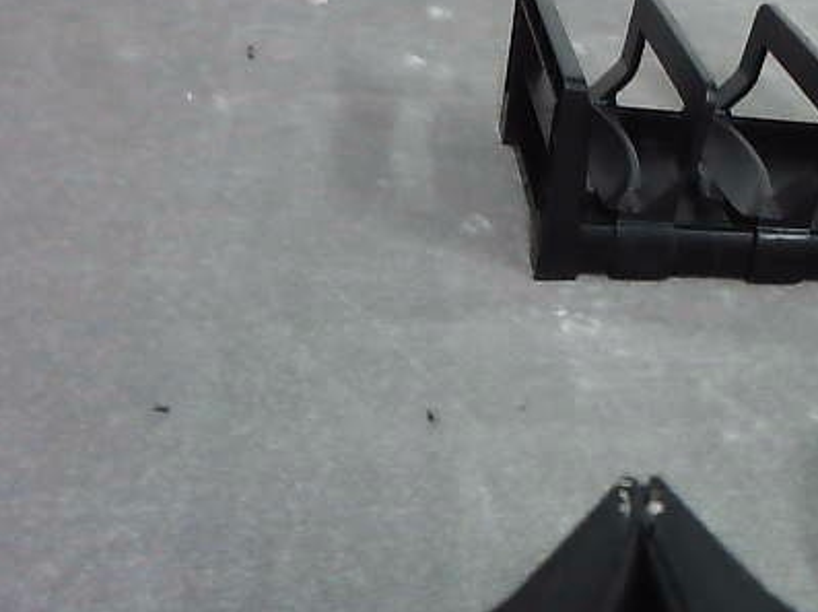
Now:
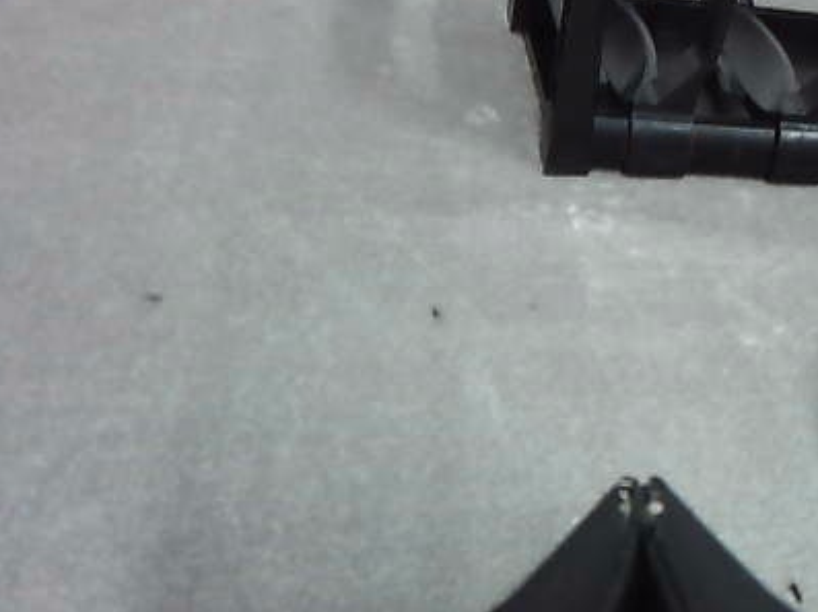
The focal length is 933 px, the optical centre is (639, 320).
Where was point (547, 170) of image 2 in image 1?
[536, 275]
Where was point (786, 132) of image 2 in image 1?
[763, 235]
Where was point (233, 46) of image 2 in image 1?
[240, 164]
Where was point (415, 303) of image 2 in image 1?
[411, 408]
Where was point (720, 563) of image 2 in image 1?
on the gripper
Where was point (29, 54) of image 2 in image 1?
[47, 176]
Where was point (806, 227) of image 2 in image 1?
[785, 325]
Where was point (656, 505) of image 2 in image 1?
on the gripper
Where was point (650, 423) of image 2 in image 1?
hidden
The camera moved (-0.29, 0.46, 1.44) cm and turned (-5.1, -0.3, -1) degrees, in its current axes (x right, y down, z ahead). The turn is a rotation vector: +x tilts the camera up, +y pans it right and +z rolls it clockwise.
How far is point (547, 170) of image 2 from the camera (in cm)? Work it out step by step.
In image 1: (536, 275)
Lens distortion: small
Corrected for the turn = (536, 275) rotated by (5.1, 0.3, 1) degrees = (542, 189)
Disparity in y = 189 - 170 = 19 px
Pixels from centre = 189 - 320 = -131 px
Depth = (focal length * move down - pixels from centre * move ahead) / disparity = (933 * 0.46 - (-131) * 1.44) / 19 = (429.18 - (-188.64)) / 19 = 617.82 / 19 = 32.5 cm
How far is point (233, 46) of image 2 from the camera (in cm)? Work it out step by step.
In image 1: (240, 164)
Lens distortion: small
Corrected for the turn = (240, 164) rotated by (5.1, 0.3, 1) degrees = (242, 70)
Disparity in y = 70 - 46 = 24 px
Pixels from centre = 70 - 320 = -250 px
Depth = (focal length * move down - pixels from centre * move ahead) / disparity = (933 * 0.46 - (-250) * 1.44) / 24 = (429.18 - (-360)) / 24 = 789.18 / 24 = 32.9 cm
